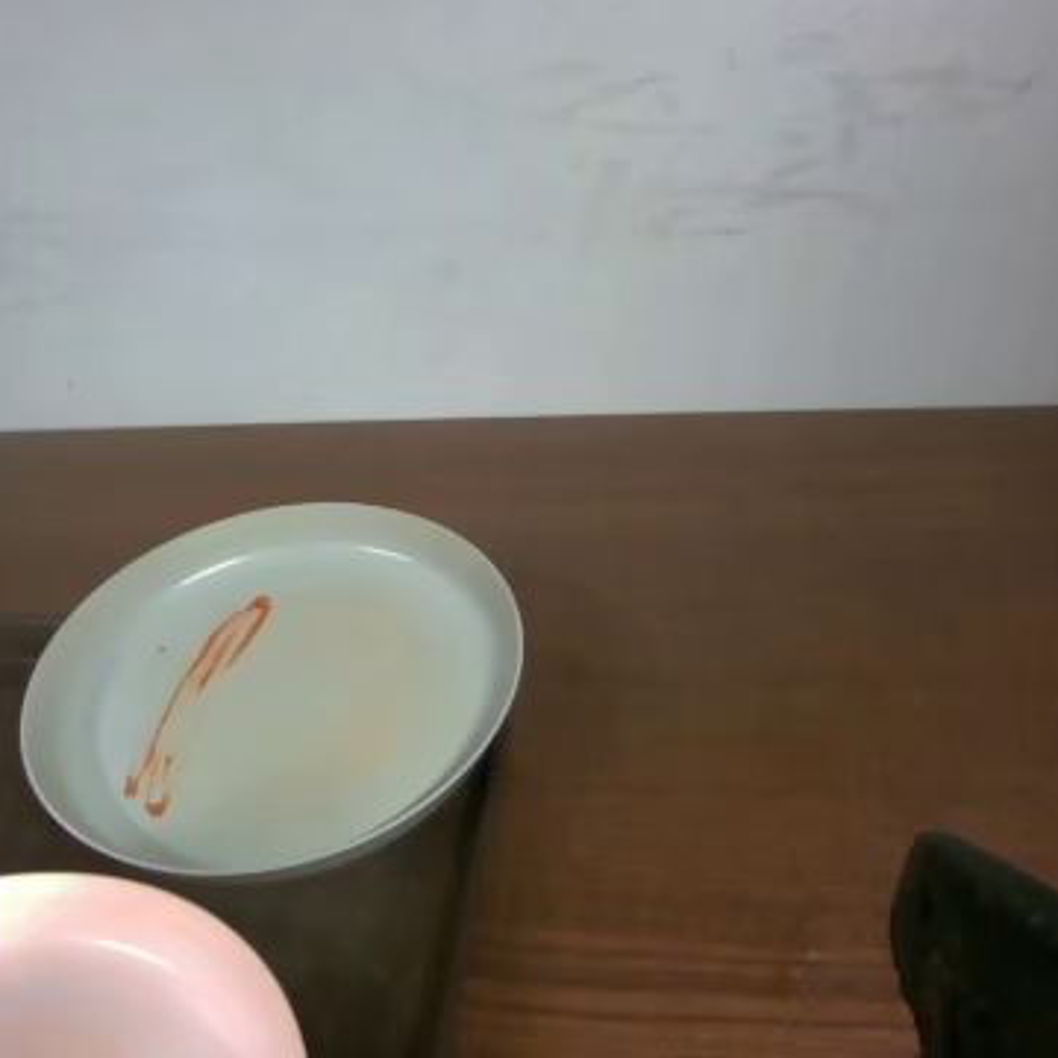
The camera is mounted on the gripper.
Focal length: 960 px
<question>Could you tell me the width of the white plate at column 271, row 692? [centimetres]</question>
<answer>It's about 18.6 centimetres across.</answer>
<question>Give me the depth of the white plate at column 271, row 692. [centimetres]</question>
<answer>38.4 centimetres or so.</answer>
